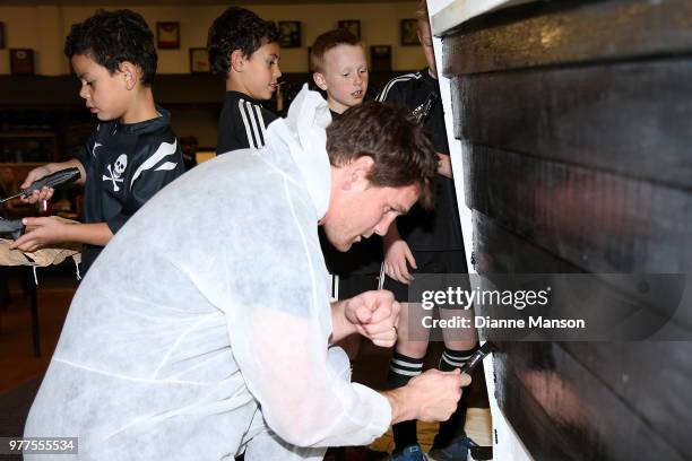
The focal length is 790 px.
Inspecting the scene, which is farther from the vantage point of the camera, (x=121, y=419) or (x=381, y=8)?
(x=381, y=8)

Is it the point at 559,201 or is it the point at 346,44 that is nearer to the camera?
the point at 559,201

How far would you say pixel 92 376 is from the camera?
4.11 feet

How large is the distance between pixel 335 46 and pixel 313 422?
1.81m

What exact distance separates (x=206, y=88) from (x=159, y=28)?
3.09 feet

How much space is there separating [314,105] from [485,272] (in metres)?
0.42

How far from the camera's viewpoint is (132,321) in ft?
4.05

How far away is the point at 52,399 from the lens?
1287 millimetres

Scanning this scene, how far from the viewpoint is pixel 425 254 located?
8.02 feet

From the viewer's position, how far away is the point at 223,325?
1.26 meters

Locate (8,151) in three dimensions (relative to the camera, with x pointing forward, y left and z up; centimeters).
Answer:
(921, 391, 91)

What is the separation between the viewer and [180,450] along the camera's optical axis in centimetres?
133

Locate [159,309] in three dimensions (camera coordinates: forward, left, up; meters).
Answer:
(1.22, 0.29, -0.12)

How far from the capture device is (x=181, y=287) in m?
1.20

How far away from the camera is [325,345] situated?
1.24 m

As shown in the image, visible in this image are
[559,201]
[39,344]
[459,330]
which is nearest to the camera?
[559,201]

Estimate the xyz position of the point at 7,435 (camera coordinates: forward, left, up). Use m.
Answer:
(2.91, 1.24, -0.75)

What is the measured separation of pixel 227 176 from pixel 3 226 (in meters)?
1.18

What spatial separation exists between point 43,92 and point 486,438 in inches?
330

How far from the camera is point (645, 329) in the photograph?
736 mm

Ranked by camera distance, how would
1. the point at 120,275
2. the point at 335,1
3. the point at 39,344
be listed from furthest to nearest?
the point at 335,1 → the point at 39,344 → the point at 120,275

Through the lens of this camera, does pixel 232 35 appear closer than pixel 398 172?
No

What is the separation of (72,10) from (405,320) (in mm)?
8628
